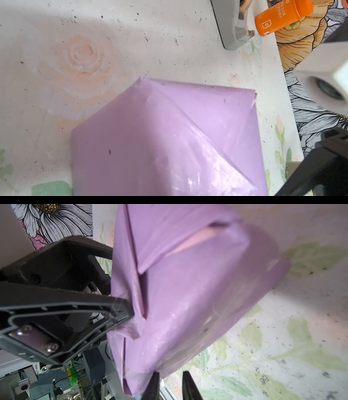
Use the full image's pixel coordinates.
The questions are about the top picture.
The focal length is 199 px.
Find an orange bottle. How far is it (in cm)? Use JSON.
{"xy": [285, 13], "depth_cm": 44.3}
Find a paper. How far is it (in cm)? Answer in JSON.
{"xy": [168, 155], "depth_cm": 7.8}
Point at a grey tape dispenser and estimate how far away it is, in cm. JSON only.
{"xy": [229, 8], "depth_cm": 35.2}
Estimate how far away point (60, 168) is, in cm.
16.8
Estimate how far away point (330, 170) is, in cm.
13.7
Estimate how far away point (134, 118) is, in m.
0.084
